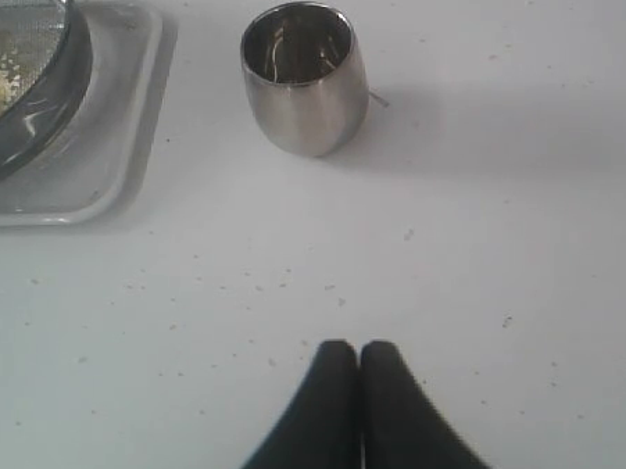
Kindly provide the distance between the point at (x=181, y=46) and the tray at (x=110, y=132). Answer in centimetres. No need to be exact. 9 centimeters
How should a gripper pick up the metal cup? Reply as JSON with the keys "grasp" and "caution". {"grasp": "Close the fingers gently around opposite sides, or pinch the rim with one finger inside", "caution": "The smooth curved surface may slip, so keep it upright and lift slowly"}
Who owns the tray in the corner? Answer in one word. Unknown
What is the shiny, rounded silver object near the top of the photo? It is an open metal cup.
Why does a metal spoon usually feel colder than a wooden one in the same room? Metal conducts heat away from your hand faster than wood does.
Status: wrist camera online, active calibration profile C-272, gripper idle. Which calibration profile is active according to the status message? The active calibration profile is C-272.
